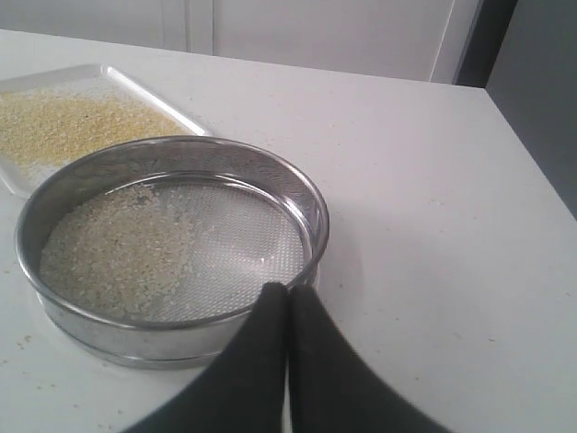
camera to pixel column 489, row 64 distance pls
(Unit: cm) Roughly 94.1 cm.
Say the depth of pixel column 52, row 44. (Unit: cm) Approximately 65.3 cm.
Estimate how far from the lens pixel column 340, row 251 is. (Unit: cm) The camera is 37.9 cm from pixel column 340, row 251.
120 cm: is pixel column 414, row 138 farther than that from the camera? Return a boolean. false
